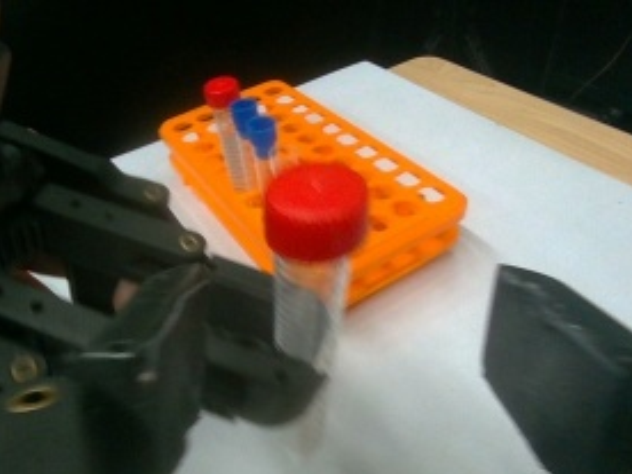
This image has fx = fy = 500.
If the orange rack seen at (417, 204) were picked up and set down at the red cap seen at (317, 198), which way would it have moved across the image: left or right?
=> left
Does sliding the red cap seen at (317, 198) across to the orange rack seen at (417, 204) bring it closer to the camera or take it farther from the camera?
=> farther
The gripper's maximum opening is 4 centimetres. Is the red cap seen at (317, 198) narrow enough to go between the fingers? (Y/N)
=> Y
